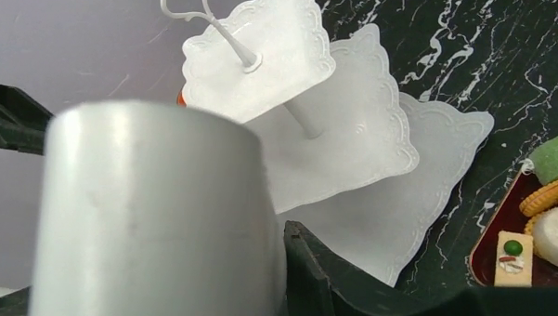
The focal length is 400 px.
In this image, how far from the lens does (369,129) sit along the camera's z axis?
41.3cm

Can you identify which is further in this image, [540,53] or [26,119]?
[540,53]

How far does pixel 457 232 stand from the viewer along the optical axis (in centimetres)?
45.7

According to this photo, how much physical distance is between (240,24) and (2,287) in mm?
692

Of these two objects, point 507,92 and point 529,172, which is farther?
point 507,92

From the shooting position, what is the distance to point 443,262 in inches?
17.69

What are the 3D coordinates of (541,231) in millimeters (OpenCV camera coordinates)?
(235, 67, 380)

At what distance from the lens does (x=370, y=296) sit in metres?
0.076

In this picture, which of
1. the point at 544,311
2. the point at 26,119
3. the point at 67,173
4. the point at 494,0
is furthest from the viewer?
the point at 494,0

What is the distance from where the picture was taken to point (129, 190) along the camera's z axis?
7.0 cm

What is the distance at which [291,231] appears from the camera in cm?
12.5

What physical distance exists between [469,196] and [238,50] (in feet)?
1.004

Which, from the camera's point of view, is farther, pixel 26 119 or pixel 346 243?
pixel 346 243

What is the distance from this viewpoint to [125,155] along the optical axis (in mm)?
73

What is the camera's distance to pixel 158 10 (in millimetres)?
756

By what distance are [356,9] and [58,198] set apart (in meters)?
0.712

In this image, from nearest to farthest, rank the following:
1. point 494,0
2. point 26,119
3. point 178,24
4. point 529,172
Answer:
point 26,119 → point 529,172 → point 494,0 → point 178,24

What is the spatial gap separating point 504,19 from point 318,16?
34.7 centimetres

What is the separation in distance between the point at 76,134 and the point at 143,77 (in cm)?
75.0

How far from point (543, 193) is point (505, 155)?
0.291ft

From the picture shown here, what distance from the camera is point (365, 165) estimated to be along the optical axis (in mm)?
393

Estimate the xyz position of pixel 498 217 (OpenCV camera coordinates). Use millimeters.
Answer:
(222, 61, 428)

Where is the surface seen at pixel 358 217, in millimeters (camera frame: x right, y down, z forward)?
(100, 77, 521)
